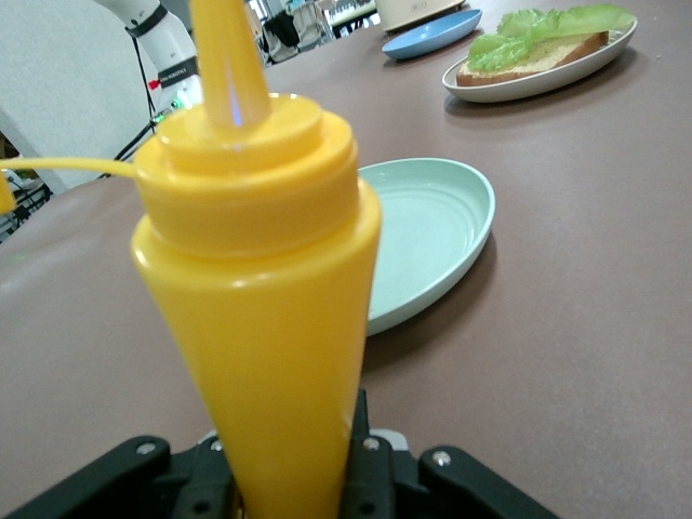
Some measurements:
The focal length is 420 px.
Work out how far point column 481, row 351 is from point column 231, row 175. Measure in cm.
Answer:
17.2cm
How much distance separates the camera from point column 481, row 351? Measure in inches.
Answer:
7.8in
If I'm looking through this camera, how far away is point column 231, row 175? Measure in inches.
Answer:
2.1in
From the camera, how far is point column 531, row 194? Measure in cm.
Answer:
28.7cm
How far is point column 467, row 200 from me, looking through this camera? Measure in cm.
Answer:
28.6cm
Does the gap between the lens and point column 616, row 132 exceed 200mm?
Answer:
Yes
